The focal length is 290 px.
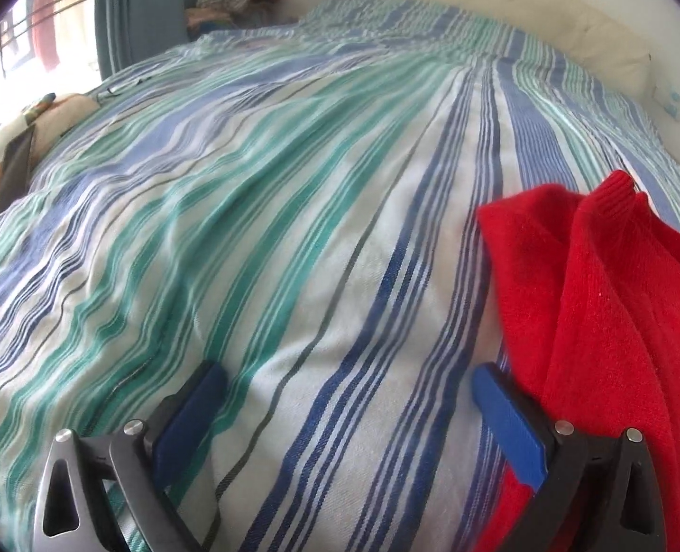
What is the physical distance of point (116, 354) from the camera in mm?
76

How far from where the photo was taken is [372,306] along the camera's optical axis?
0.093m

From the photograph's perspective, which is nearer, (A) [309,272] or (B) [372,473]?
(B) [372,473]

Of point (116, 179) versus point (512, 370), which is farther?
point (116, 179)

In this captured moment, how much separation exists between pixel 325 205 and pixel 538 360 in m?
0.102

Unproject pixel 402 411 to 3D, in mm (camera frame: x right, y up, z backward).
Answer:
(17, -37, -73)

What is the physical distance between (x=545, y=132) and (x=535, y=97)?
25.4 cm

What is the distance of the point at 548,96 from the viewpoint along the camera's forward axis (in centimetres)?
42.8

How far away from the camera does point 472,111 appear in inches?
8.48

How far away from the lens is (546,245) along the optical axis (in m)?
0.104

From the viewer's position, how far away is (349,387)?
0.251ft

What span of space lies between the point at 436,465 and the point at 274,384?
1.96 inches

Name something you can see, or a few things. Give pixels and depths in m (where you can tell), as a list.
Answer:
- red sweater (613, 300)
- striped bedspread (305, 205): 0.121 m

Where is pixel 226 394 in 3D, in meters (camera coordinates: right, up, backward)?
(-0.034, -0.036, -0.078)

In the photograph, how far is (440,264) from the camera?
0.104 metres

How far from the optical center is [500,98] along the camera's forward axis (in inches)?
10.44

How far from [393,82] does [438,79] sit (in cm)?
8.3

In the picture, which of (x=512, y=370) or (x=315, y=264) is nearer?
(x=512, y=370)
